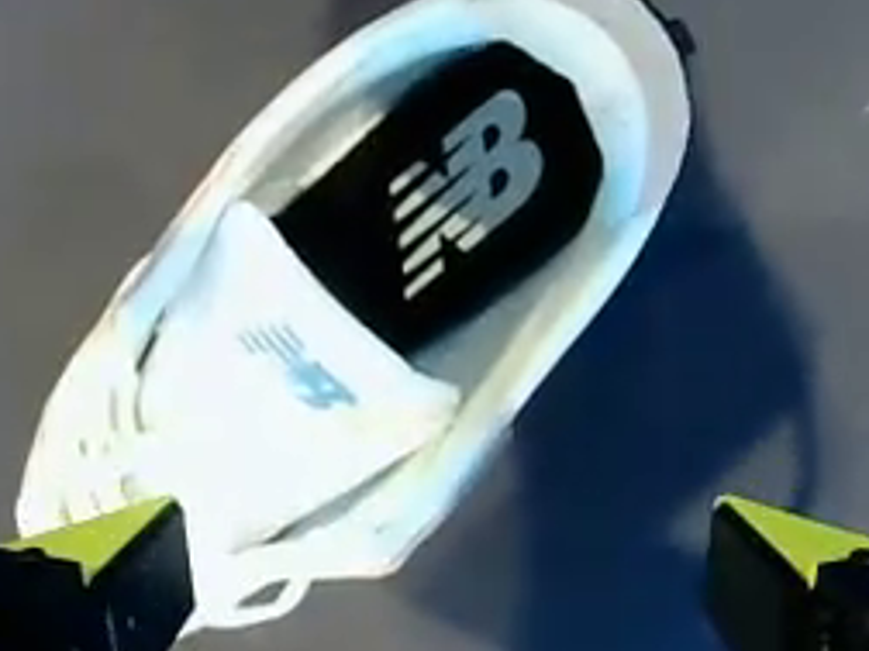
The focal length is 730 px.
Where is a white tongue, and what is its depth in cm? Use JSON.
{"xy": [232, 408], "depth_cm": 15.9}
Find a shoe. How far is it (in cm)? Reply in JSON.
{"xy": [315, 363], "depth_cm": 15.0}
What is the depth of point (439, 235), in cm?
19.9
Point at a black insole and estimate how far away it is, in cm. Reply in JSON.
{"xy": [477, 173], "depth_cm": 19.6}
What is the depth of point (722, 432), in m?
0.249
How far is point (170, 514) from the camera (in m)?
0.096
